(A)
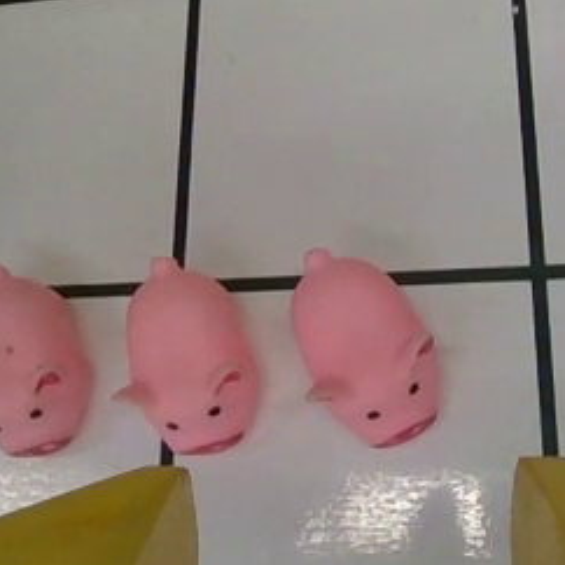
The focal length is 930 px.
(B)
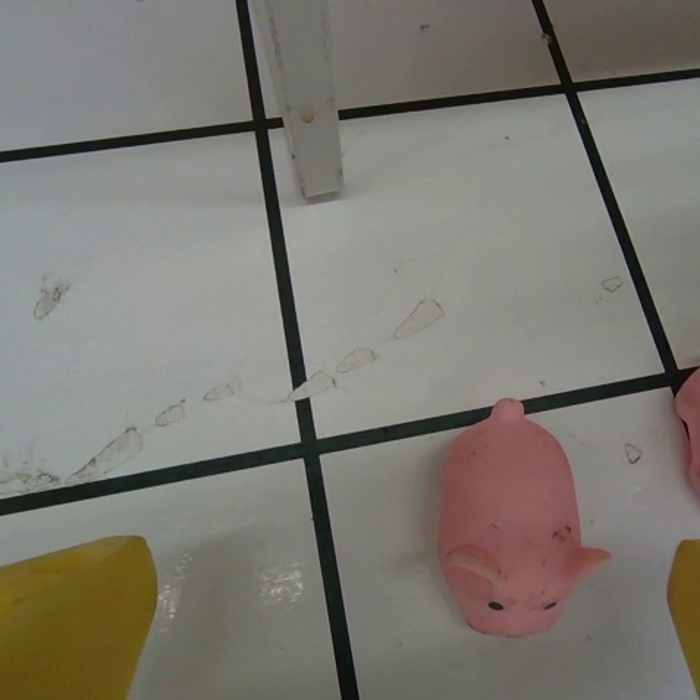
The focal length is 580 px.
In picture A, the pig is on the left.
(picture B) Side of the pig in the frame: right.
